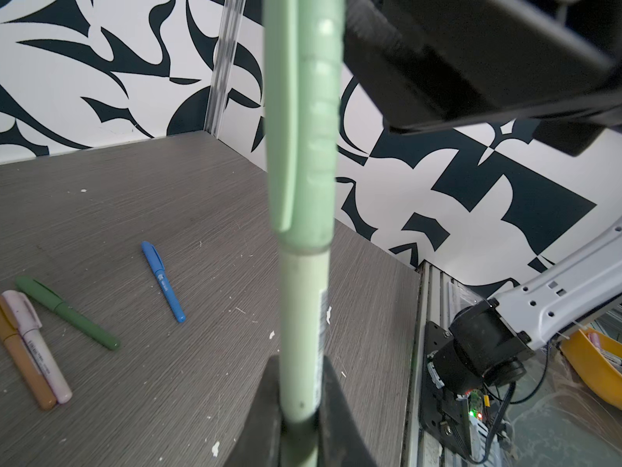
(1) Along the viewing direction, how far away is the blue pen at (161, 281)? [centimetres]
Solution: 35.3cm
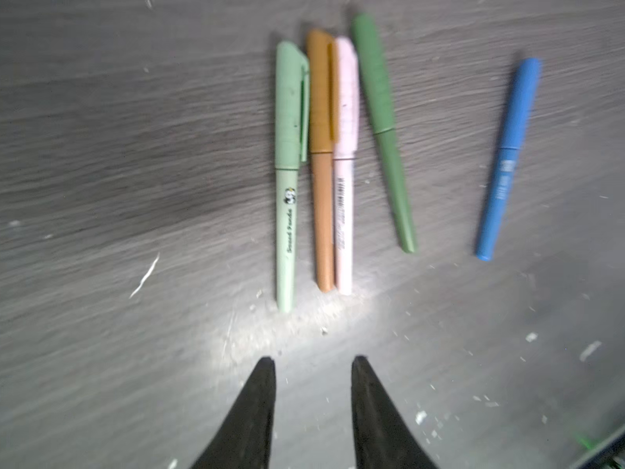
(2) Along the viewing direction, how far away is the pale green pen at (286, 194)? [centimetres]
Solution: 14.3cm
